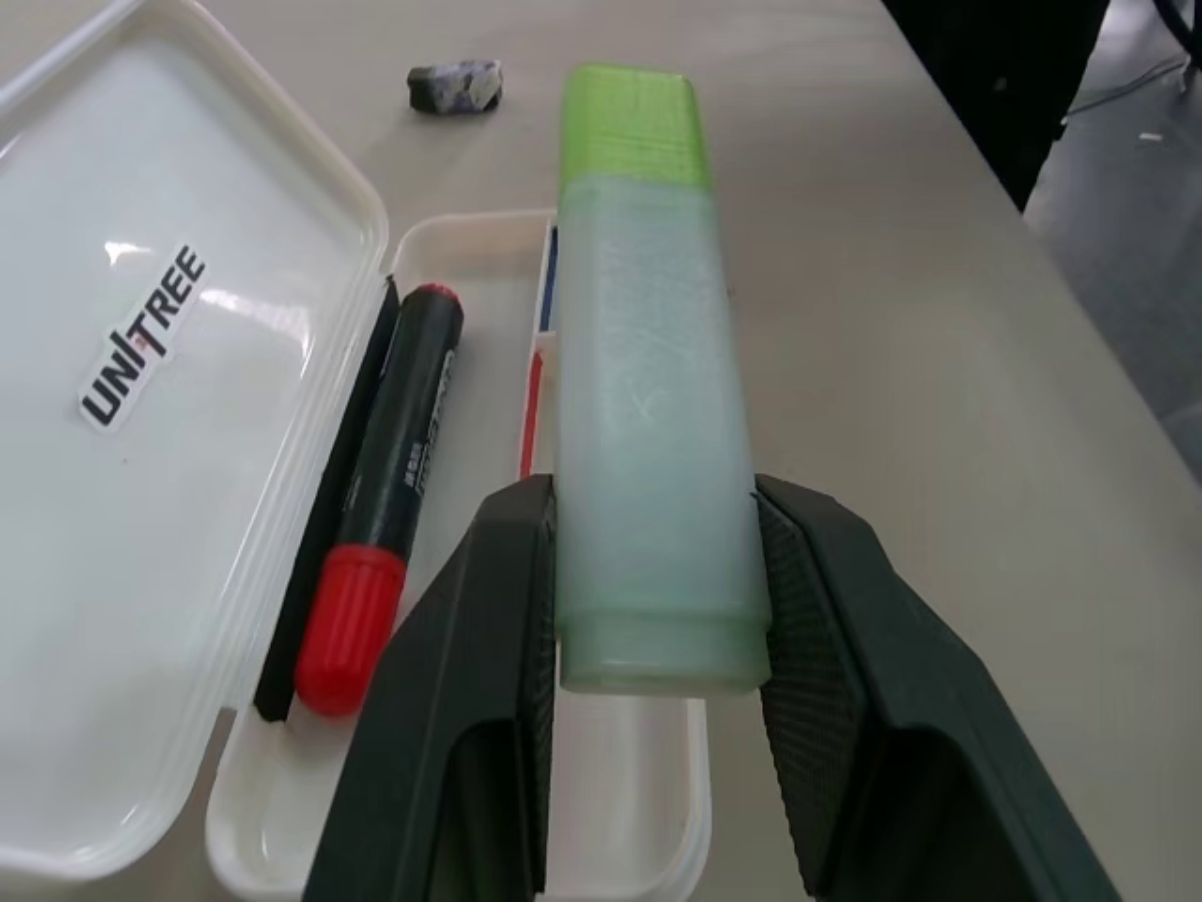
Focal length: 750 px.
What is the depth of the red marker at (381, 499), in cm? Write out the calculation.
Physical size ≈ 1.8 cm
Edge pixels: (347, 490), (420, 511)
Apparent size = √((420 - 347)² + (511 - 490)²) = 76 px
Depth = focal length · physical size / apparent size = 750 · 1.8 / 76 = 17.8 cm
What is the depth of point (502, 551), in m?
0.077
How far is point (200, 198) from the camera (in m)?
0.177
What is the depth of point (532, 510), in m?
0.086
